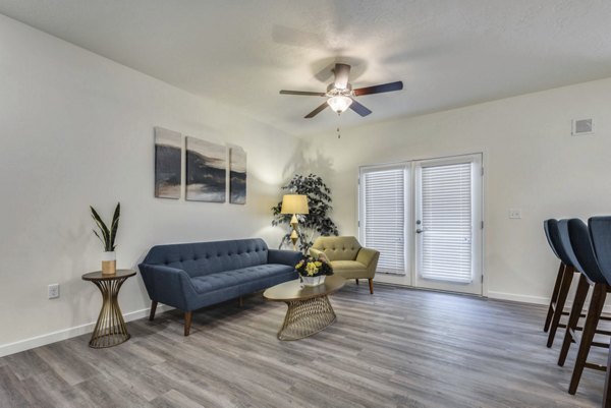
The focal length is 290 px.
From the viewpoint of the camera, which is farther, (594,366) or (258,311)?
(258,311)

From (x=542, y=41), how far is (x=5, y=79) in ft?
15.5

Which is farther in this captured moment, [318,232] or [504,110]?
[318,232]

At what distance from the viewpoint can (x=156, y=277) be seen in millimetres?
3057

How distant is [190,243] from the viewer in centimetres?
370

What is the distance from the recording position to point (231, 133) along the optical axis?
4516mm

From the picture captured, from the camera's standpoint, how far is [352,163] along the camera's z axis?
5.43 metres

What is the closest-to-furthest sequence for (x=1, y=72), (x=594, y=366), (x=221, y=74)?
(x=594, y=366) → (x=1, y=72) → (x=221, y=74)

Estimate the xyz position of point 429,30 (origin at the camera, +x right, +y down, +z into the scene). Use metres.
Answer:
(1.07, -1.51, 2.56)

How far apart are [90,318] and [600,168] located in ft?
19.5

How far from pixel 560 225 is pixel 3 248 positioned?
15.1 feet

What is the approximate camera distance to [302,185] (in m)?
5.39

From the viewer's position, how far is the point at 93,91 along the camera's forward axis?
3002mm

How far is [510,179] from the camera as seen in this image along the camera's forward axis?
4.06 m

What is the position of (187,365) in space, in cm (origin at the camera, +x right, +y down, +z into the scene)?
(-91, 126, 229)

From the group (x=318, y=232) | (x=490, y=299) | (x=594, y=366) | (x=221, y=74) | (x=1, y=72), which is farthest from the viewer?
(x=318, y=232)

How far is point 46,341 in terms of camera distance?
263 centimetres

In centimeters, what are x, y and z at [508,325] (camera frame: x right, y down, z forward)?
(214, 128, 311)

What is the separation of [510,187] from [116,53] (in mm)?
5031

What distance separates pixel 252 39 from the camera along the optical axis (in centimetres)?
272

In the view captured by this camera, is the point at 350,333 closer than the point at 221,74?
Yes

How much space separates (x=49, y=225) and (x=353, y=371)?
9.62ft

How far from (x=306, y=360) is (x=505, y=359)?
159 centimetres
